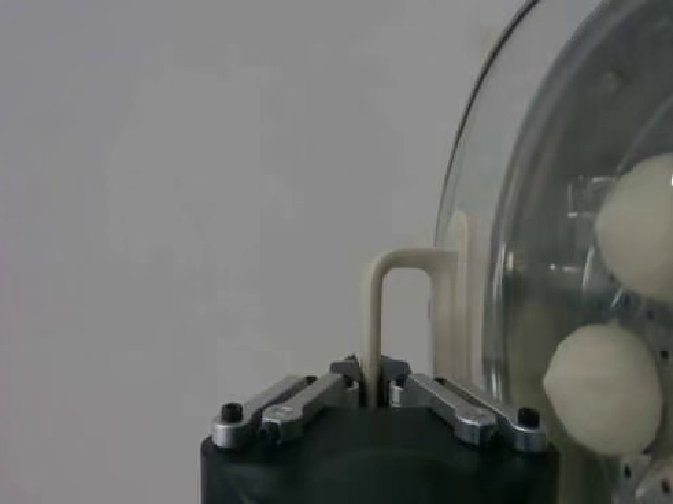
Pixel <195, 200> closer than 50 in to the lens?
Yes

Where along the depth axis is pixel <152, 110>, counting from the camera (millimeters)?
554 mm

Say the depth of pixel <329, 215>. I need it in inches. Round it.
21 in

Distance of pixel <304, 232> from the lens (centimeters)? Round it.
54 cm

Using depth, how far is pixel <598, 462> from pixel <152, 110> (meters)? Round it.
0.57 m

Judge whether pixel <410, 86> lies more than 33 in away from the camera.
No

